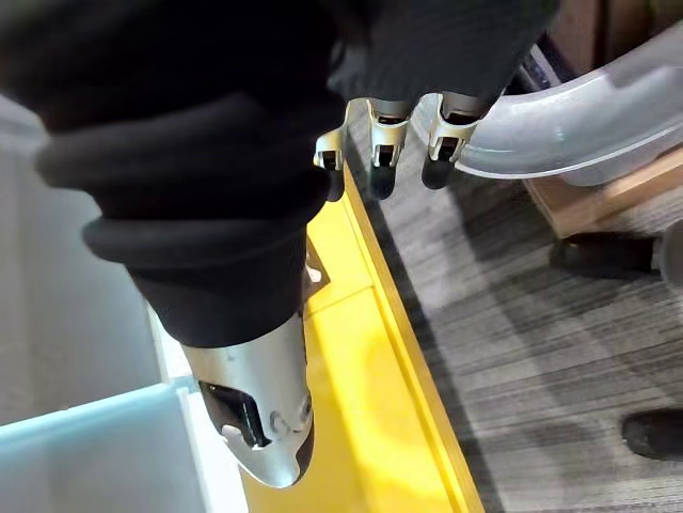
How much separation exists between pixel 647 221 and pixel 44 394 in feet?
3.958

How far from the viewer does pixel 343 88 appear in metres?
0.062

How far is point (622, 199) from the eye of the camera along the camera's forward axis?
449 millimetres

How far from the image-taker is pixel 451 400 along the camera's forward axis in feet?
2.085

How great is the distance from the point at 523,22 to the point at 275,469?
0.097 m

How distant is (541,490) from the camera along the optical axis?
54.6cm

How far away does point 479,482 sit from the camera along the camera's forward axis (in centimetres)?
60.6

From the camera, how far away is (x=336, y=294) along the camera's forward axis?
52.6cm

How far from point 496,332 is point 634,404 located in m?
0.207

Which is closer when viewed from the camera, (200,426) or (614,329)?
(614,329)

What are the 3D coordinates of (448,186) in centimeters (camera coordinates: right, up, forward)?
(22.7, 16.1, 64.1)

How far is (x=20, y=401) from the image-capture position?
2.319 feet

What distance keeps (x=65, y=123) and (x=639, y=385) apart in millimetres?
679

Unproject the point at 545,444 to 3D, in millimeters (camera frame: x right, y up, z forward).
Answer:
(355, -294, 544)

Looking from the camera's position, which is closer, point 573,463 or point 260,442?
point 260,442

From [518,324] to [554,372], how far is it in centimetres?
9.1

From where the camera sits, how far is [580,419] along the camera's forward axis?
51.8 cm

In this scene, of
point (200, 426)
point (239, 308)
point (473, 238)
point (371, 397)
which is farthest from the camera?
point (200, 426)

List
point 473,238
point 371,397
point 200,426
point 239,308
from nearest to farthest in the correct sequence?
point 239,308 → point 371,397 → point 473,238 → point 200,426

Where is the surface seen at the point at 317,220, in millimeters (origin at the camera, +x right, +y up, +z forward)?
(-27, 81, 548)

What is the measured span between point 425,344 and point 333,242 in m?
0.305

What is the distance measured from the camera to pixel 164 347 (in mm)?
984
